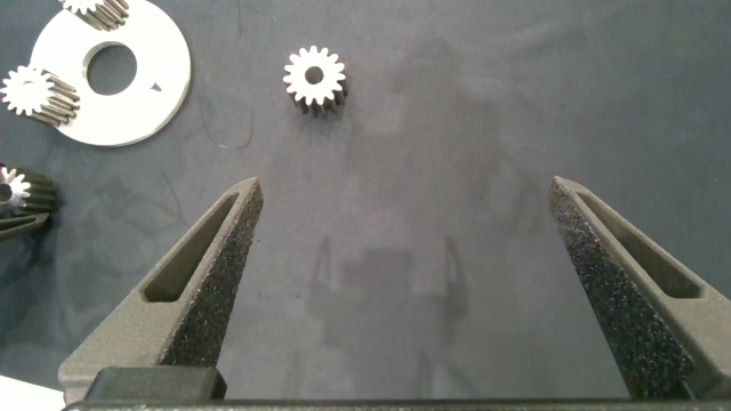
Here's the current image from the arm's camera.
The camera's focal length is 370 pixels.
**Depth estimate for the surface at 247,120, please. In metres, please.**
0.326 m

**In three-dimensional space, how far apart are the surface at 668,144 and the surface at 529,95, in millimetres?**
127 mm

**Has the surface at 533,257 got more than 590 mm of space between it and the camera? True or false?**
false

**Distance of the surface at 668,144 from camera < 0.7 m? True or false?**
true

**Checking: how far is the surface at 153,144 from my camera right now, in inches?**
12.8 in

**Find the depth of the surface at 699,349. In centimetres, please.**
6.7 cm

